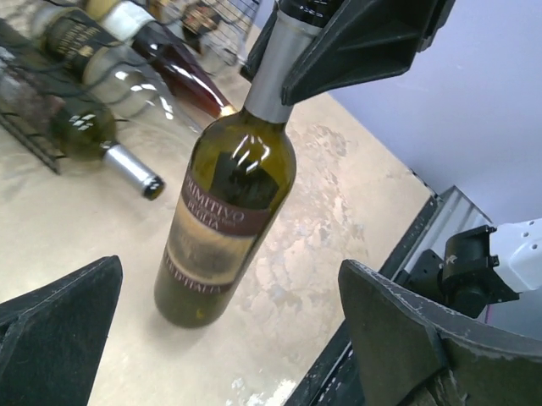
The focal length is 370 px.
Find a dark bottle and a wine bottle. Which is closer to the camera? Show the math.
Dark bottle: at (124, 19), depth ≈ 49.9 cm
Wine bottle: at (9, 68), depth ≈ 38.8 cm
Depths: 38.8 < 49.9
Closer: wine bottle
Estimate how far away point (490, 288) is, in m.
0.413
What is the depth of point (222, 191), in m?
0.231
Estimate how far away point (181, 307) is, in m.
0.321
